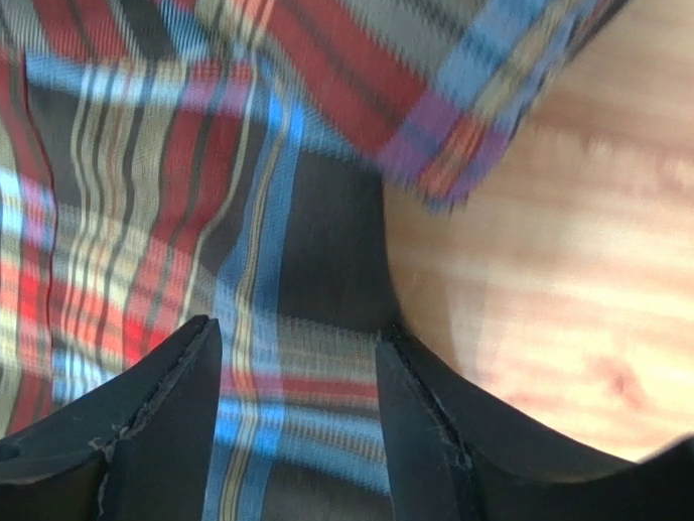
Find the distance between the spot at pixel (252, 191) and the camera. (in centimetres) 17.4 cm
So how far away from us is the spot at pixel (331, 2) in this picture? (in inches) 4.4 in
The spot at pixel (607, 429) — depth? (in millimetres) 188 mm
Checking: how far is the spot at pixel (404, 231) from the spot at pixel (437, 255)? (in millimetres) 11 mm
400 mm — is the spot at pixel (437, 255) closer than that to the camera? yes
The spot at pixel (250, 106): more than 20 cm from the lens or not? no
